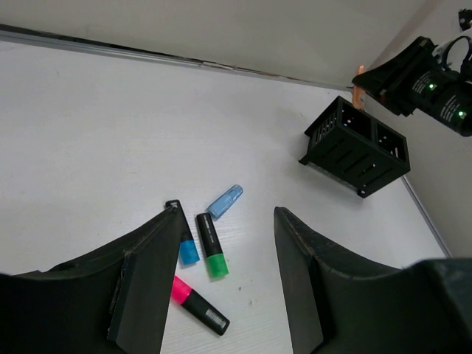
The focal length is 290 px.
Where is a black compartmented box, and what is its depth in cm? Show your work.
Pixel: (351, 145)
Edges: (311, 124), (397, 177)
Apparent span = sqrt((397 - 311)^2 + (177 - 124)^2) = 101 px
True span ≈ 21.7 cm
Depth = focal length * true span / apparent span = 290 * 21.7 / 101 = 62.3 cm
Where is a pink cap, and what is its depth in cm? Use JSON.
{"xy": [181, 291], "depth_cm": 39.2}
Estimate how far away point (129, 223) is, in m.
0.425
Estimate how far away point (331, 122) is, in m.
0.585
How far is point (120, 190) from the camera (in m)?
0.444
